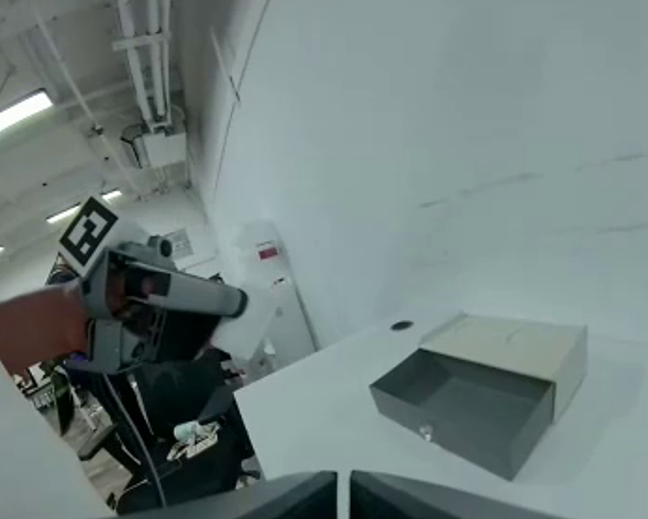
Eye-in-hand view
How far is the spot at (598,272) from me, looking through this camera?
That's 13.7 in.
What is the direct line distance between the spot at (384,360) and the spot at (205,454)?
~29.7 in
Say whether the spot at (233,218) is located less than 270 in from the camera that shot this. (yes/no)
Yes.
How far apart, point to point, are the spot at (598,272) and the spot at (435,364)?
That's roughly 12.4 in.
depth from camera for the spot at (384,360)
Close to 21.0 in.
